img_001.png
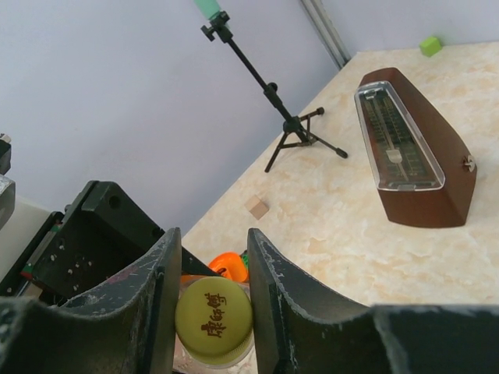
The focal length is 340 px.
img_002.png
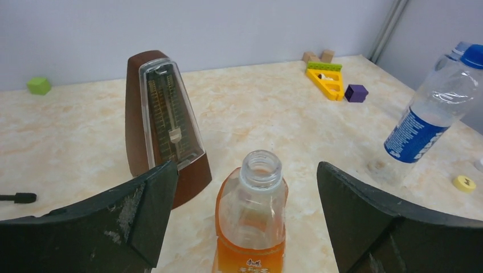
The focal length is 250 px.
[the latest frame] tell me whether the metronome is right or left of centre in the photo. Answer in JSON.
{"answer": "left"}
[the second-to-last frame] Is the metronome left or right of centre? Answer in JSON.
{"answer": "right"}
